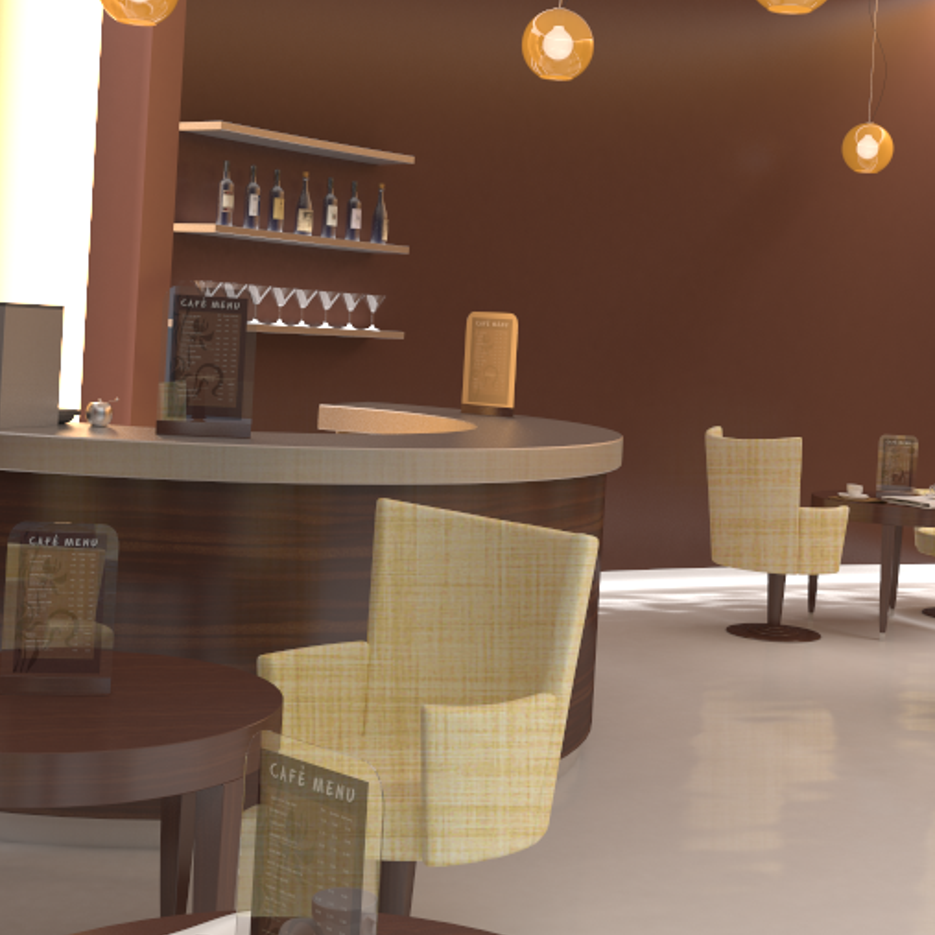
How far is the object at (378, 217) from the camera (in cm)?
809.3
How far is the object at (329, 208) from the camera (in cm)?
783.0
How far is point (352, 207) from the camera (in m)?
7.920
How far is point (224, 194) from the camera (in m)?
7.236
